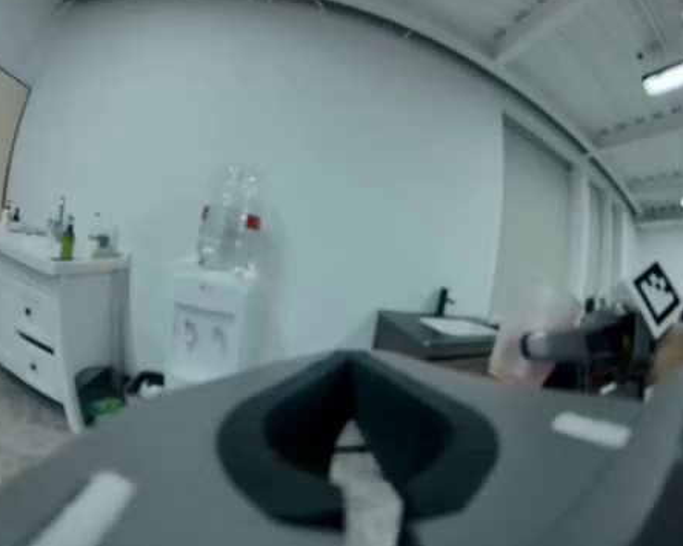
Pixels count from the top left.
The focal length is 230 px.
What's the distance from my viewpoint to the point at (443,314) in centimeters? No need to be exact.
Answer: 137 cm
What's the distance from my viewpoint to the point at (559,162) in centimeters? No need to be exact.
Answer: 187 cm
What's the distance from my viewpoint to the point at (497,214) in centimeters? No need to be exact.
Answer: 147 cm
